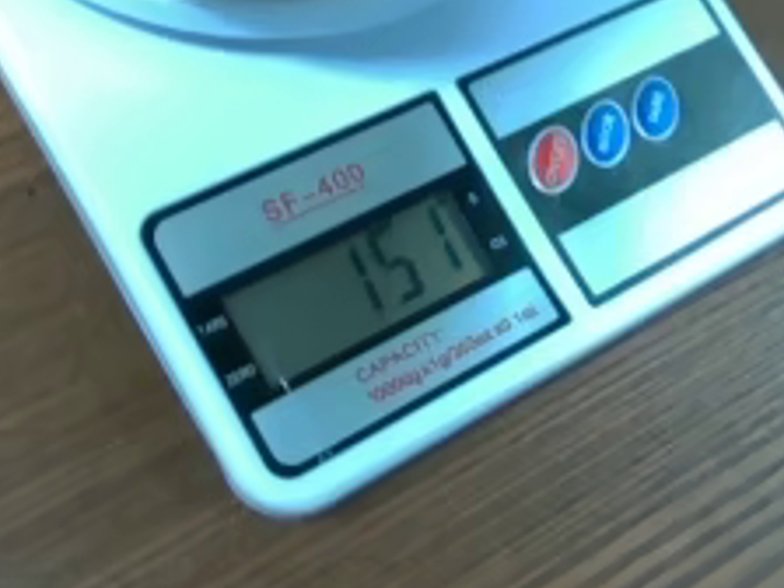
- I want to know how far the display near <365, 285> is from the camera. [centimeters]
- Approximately 22.1 centimeters
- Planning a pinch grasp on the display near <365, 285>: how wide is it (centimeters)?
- Approximately 2.0 centimeters
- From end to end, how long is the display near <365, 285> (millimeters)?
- Approximately 50 millimeters
